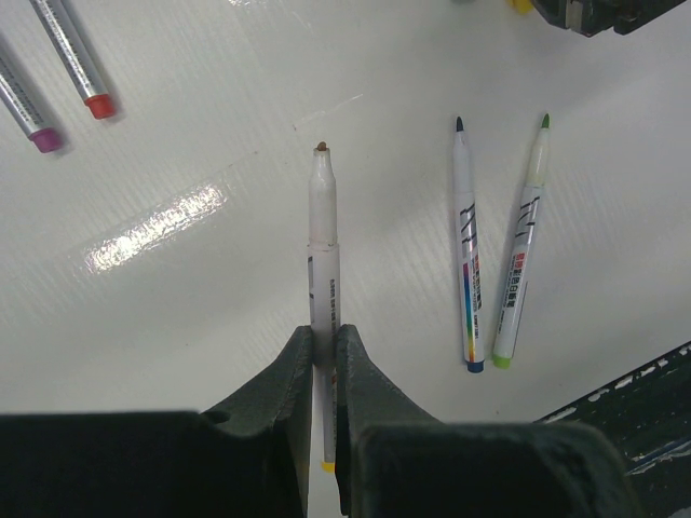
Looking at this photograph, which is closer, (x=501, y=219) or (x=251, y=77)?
(x=251, y=77)

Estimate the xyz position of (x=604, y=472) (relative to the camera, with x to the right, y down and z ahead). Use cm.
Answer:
(2.0, 1.7, 3.3)

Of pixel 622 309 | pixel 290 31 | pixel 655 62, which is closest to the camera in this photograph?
pixel 290 31

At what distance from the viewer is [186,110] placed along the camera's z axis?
189 mm

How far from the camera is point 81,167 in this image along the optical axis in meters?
0.189

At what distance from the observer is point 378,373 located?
10.0 centimetres

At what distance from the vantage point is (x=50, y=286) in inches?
7.90

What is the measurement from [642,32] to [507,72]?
7.0 cm

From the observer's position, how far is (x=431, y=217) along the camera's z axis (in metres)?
0.214

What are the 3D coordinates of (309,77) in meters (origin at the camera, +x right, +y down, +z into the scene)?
(-0.019, -0.085, 0.191)

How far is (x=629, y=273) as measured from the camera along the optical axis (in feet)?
0.774

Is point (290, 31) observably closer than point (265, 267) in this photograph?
Yes

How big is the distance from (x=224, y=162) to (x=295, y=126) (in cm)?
3.7

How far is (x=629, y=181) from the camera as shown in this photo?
222 mm

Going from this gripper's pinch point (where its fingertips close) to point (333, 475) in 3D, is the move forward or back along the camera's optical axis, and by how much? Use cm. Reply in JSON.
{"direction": "back", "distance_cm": 9.9}

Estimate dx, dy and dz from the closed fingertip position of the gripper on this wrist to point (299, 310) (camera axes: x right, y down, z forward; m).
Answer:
(-0.018, 0.000, 0.070)

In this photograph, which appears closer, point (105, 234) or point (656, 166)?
point (105, 234)

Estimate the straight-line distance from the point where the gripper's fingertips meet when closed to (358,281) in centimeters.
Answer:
7.3

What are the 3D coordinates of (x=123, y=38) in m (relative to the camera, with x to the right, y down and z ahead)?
(-0.098, -0.097, 0.179)

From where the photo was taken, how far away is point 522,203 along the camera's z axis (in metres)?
0.215

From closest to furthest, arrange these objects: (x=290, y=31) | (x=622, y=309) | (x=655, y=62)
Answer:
1. (x=290, y=31)
2. (x=655, y=62)
3. (x=622, y=309)

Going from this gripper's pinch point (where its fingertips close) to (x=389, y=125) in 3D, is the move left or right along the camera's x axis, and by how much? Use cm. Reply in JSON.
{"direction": "right", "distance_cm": 2.6}

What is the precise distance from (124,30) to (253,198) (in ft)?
0.289

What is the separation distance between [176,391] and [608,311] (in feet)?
0.806

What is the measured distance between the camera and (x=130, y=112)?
18.6 cm

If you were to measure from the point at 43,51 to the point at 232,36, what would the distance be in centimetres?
7.9

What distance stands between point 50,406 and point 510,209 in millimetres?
260
